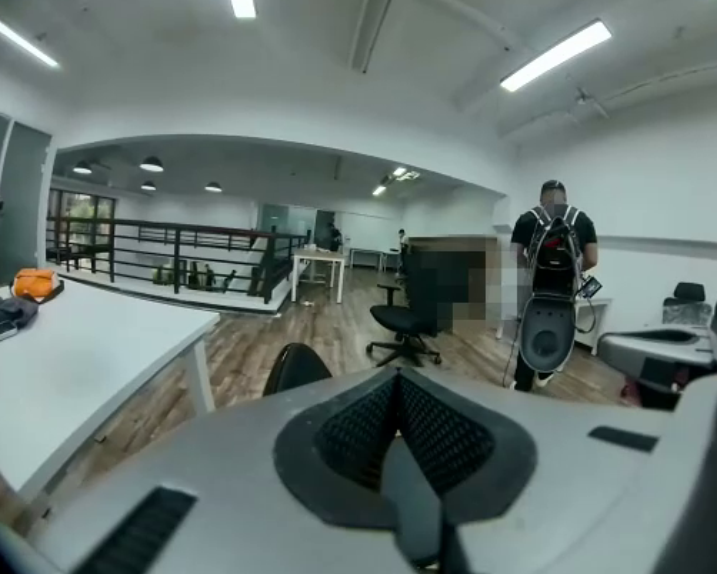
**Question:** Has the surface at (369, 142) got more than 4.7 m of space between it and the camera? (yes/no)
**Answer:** no

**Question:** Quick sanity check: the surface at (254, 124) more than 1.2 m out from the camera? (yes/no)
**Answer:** yes

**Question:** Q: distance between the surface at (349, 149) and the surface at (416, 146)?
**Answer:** 0.97 m

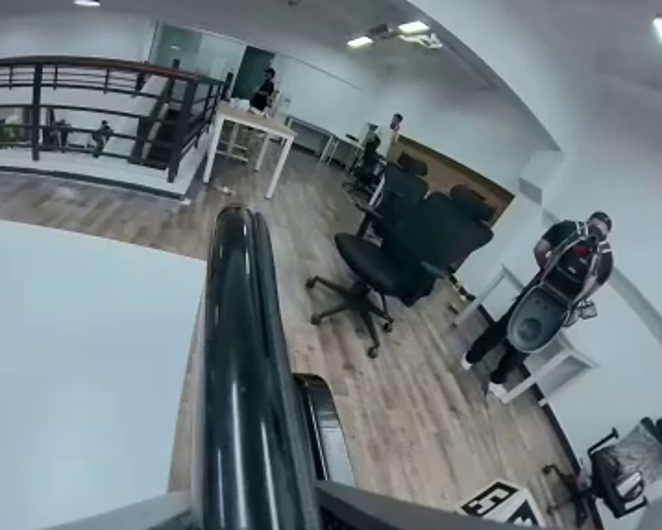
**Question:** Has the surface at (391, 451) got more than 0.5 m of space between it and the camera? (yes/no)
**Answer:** yes

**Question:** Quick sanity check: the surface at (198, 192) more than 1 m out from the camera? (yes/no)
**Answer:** yes

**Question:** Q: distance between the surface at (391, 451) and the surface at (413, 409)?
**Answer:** 0.38 m

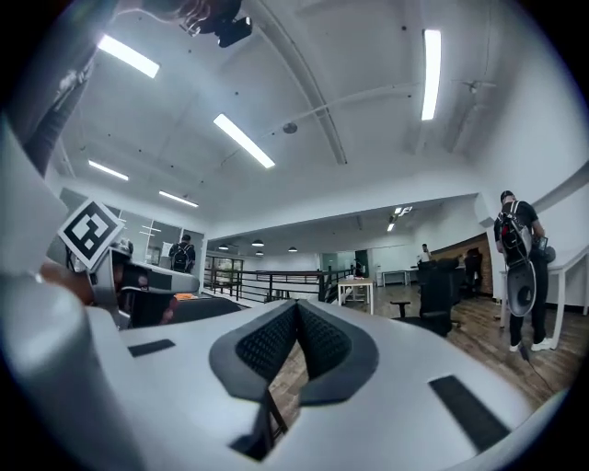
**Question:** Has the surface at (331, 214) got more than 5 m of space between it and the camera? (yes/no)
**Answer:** no

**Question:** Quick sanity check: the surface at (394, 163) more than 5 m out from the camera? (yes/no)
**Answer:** no

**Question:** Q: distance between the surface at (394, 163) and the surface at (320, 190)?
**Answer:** 1.80 m

